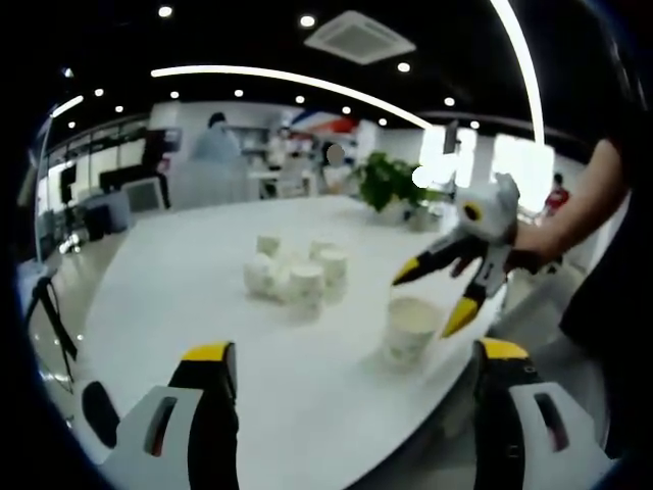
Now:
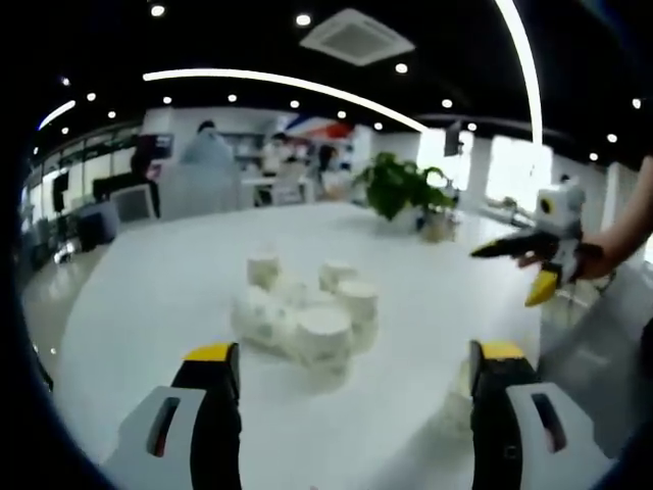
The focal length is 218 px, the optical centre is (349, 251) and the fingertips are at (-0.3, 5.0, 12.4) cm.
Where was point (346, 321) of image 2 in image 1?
[319, 270]
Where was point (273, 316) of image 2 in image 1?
[274, 272]
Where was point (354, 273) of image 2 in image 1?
[335, 246]
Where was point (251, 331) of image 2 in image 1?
[258, 282]
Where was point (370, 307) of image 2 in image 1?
[341, 268]
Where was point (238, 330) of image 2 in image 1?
[248, 284]
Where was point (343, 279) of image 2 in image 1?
[324, 249]
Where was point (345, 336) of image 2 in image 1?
[318, 280]
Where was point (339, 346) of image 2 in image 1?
[313, 286]
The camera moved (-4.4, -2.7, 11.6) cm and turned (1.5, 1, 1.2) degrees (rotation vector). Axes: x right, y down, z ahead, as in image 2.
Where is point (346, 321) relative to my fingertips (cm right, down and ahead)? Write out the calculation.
Same point in image 1: (319, 270)
Lens distortion: small
Corrected for the turn = (319, 270) rotated by (-1.5, -1, -1.2) degrees = (315, 276)
Disparity in y = 276 - 321 = -45 px
Pixels from centre = 276 - 251 = 25 px
Depth = (focal length × move down - pixels from centre × move ahead) / disparity = (218 × (-2.7) - 25 × 11.6) / (-45) = (-588.6 - 290) / (-45) = -878.6 / (-45) = 19.5 cm
Right of the camera ≈ -0.3 cm
Down from the camera ≈ 6.5 cm
Offset = (right, down, depth) - fingertips = (-0.3, 6.5, 19.5) - (-0.3, 5.0, 12.4) = (0.0, 1.5, 7.1) cm
Between the fingers? no
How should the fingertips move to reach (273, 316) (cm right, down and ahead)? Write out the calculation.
Same point in image 1: (274, 272)
Lens distortion: too large to triangulate
Depth ≈ 23.1 cm
Right of the camera ≈ -8.6 cm
Down from the camera ≈ 7.5 cm
Offset = (right, down, depth) - fingertips = (-8.6, 7.5, 23.1) - (-0.3, 5.0, 12.4) = (-8.3, 2.5, 10.7) cm
Between the fingers? no
